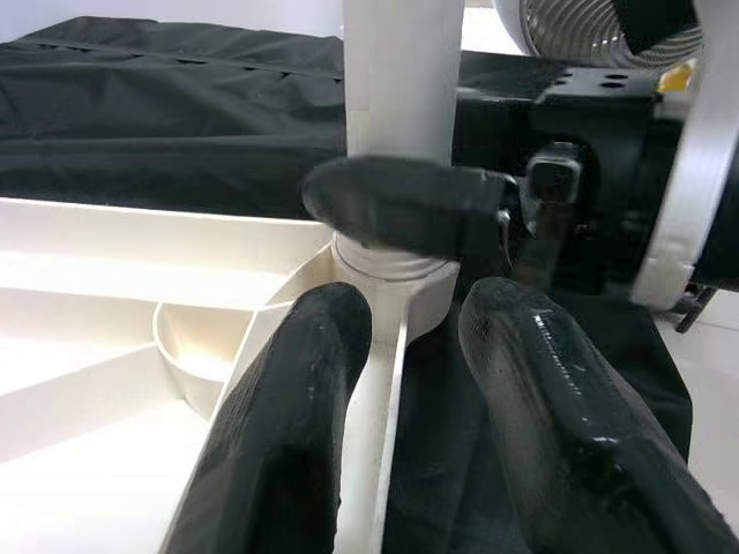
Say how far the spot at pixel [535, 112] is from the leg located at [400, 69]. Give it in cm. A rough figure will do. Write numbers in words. Four centimetres
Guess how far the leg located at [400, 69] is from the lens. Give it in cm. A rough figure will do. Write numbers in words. Thirteen centimetres
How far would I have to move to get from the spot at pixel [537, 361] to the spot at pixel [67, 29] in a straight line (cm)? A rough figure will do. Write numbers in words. Sixty-five centimetres
